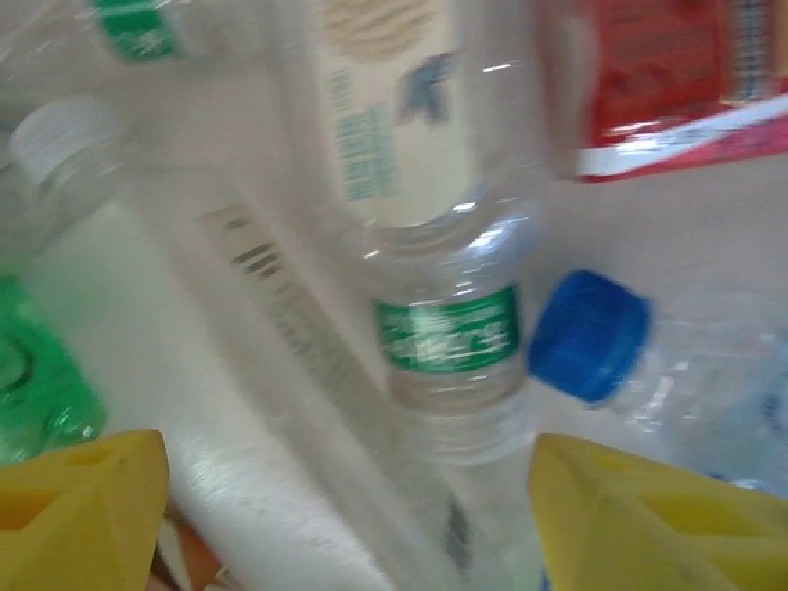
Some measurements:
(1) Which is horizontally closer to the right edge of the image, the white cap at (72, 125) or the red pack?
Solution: the red pack
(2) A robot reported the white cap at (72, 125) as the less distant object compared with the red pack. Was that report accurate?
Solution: no
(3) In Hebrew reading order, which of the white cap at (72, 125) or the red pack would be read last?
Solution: the white cap
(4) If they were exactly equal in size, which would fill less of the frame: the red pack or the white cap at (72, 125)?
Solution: the white cap
